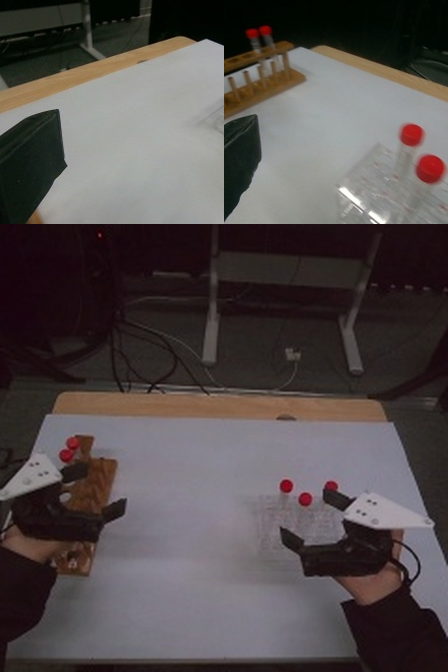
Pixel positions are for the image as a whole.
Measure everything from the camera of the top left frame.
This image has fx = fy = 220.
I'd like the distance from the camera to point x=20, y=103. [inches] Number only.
17.6
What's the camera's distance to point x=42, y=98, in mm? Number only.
458
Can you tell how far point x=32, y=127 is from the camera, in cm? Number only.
7.9
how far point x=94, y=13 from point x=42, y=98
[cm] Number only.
208.8
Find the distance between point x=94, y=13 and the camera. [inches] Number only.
90.7
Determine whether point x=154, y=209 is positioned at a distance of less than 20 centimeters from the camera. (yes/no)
no
